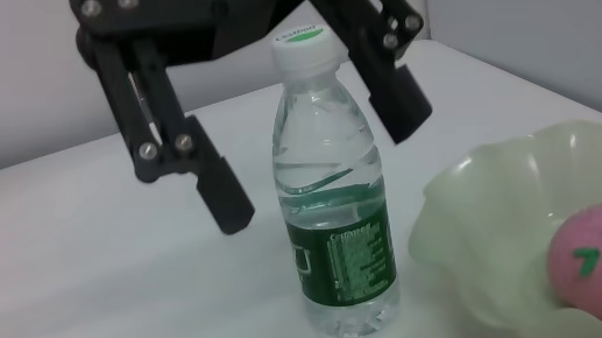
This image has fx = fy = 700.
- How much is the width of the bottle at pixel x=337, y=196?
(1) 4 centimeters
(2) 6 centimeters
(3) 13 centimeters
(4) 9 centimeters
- 2
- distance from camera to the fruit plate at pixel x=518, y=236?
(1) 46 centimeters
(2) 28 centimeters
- 1
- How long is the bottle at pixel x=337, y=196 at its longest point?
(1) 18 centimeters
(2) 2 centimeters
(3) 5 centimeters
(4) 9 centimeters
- 1
